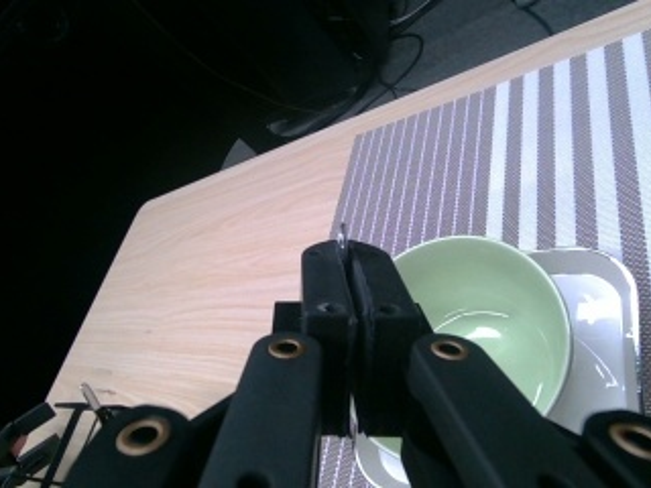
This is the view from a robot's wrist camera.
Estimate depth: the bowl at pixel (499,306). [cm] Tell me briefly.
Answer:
Looks like 26.4 cm.
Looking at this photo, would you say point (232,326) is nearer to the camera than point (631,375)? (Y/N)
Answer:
N
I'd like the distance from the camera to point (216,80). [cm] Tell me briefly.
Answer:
160.1 cm.
